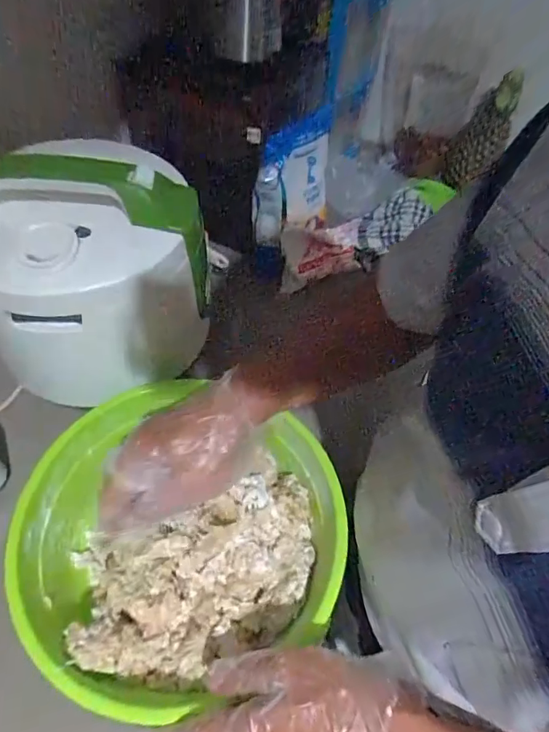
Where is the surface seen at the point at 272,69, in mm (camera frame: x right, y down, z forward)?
(-3, -443, 690)

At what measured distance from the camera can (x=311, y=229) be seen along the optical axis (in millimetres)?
738

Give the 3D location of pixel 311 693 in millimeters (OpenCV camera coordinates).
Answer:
(25, 222, 312)

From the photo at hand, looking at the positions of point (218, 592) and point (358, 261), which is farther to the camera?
point (358, 261)

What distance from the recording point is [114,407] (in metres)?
0.484

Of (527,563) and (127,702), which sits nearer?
(527,563)

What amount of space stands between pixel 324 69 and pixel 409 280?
0.600 metres

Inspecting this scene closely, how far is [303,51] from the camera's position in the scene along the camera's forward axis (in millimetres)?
728

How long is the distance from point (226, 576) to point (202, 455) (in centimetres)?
16.0

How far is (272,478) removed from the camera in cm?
49.9

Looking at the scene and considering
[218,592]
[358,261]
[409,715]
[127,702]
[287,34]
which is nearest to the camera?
[409,715]

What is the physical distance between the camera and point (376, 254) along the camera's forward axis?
802 millimetres

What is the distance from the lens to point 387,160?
972mm

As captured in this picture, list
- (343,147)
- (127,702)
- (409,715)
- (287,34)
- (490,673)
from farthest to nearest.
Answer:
1. (343,147)
2. (287,34)
3. (127,702)
4. (409,715)
5. (490,673)

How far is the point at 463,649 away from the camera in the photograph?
29.0cm

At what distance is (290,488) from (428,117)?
84.6cm

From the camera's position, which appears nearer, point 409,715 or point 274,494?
point 409,715

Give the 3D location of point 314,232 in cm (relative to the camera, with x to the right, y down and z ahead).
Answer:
(6.5, -21.4, 74.2)

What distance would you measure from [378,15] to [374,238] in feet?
1.297

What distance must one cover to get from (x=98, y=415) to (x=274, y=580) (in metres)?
0.238

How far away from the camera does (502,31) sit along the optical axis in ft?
2.823

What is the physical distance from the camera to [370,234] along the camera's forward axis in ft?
2.639

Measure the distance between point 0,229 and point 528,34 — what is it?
984mm
